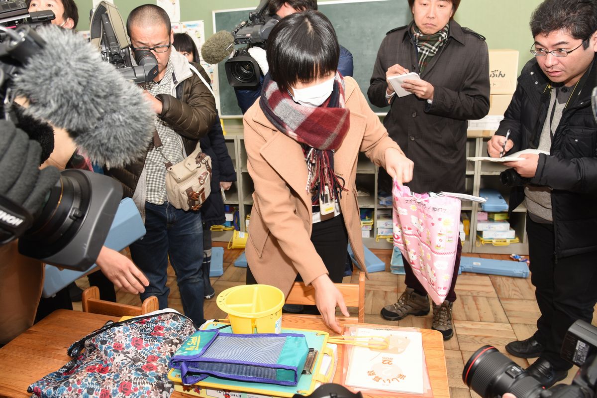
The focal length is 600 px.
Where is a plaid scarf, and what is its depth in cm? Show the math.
Location: (311, 132)
Edge pixels: (268, 73), (340, 197)
Size in the image = sqrt((340 - 268)^2 + (197 - 73)^2) = 143 px
Real size ≈ 42.2 cm
Depth = focal length * real size / size in the image = 600 * 42.2 / 143 = 177.1 cm
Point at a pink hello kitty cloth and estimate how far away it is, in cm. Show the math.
Location: (427, 237)
Edge pixels: (408, 187), (442, 302)
Size in the image = sqrt((442 - 408)^2 + (302 - 187)^2) = 120 px
Real size ≈ 35.6 cm
Depth = focal length * real size / size in the image = 600 * 35.6 / 120 = 178.0 cm
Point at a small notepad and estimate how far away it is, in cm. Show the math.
Location: (509, 157)
Edge pixels: (466, 159), (548, 152)
Size in the image = sqrt((548 - 466)^2 + (159 - 152)^2) = 82 px
Real size ≈ 27.4 cm
Depth = focal length * real size / size in the image = 600 * 27.4 / 82 = 200.5 cm
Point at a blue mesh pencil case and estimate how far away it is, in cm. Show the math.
Location: (241, 356)
Edge pixels: (172, 356), (305, 356)
Size in the image = 305 - 172 = 133 px
Real size ≈ 30.8 cm
Depth = focal length * real size / size in the image = 600 * 30.8 / 133 = 138.9 cm
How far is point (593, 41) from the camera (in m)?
1.943
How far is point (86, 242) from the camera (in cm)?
112.1
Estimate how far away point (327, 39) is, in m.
1.632
